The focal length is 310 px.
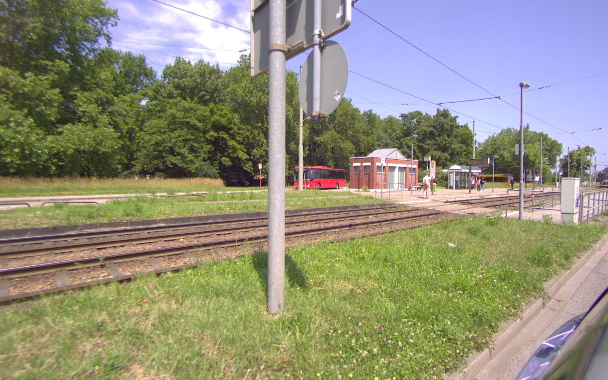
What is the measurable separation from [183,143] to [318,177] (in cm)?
1910

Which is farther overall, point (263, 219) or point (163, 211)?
point (263, 219)

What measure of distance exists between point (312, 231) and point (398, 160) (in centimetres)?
2665

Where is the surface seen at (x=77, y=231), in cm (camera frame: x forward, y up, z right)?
(764, -105, -540)

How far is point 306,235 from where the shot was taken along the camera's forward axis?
8.12 m

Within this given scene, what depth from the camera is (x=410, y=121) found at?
65.9 meters

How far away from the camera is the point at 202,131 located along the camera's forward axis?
1881 inches

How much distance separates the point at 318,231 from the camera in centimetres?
871

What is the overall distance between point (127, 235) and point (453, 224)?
8.04 meters

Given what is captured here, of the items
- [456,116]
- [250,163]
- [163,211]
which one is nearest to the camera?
[163,211]

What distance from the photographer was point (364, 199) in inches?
662

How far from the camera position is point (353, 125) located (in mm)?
72669

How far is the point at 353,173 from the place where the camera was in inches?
1269

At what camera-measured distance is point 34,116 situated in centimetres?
2817

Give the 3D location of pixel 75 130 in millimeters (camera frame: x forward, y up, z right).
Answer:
(26999, 4629, -19236)

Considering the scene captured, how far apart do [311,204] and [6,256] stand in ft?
33.2

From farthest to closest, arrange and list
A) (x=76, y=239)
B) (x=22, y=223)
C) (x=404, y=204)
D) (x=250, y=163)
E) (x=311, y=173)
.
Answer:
(x=250, y=163)
(x=311, y=173)
(x=404, y=204)
(x=22, y=223)
(x=76, y=239)

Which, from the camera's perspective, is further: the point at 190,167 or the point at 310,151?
the point at 310,151

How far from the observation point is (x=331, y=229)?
29.6ft

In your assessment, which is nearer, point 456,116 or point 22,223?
point 22,223

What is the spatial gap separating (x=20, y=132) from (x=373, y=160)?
2882cm

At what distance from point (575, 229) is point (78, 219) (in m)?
12.8

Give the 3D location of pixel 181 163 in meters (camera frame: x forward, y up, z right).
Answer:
(40.57, 2.83, -15.22)
